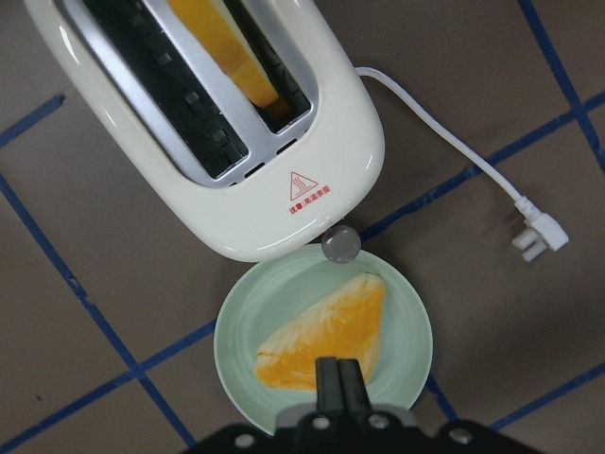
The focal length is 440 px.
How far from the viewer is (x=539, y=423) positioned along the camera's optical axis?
433mm

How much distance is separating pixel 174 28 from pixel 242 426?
0.200 m

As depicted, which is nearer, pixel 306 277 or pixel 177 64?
pixel 177 64

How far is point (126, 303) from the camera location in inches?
16.26

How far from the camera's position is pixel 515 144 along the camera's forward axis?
0.386 m

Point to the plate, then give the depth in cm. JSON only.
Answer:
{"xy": [237, 326], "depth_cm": 40.9}

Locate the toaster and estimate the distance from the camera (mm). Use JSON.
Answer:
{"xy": [336, 132], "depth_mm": 234}

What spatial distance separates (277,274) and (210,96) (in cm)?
20.1

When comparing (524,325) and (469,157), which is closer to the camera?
(469,157)

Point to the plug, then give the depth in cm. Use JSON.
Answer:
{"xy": [539, 241], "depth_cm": 38.4}

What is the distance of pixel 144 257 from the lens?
406 mm

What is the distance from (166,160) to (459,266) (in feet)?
0.936

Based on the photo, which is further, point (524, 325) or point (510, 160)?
point (524, 325)

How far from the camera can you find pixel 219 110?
0.250 m

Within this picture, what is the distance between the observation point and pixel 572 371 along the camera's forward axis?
0.423 meters

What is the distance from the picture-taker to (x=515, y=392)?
42.8cm

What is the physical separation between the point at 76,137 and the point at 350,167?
275 millimetres

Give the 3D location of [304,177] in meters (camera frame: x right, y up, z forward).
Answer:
(0.001, 0.028, 0.237)

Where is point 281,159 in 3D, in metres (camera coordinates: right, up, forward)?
(-0.012, 0.037, 0.237)

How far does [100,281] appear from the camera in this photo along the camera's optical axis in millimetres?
409
